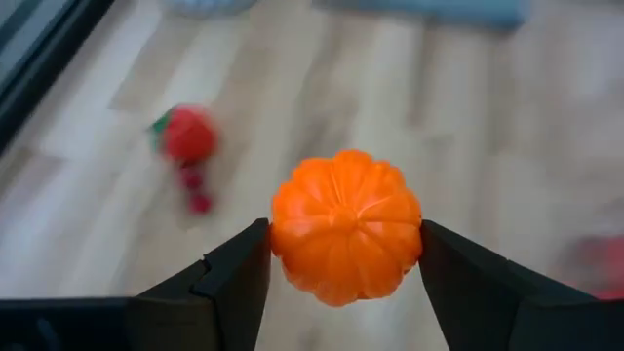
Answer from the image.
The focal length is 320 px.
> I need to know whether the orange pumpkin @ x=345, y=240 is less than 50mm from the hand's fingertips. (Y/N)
Y
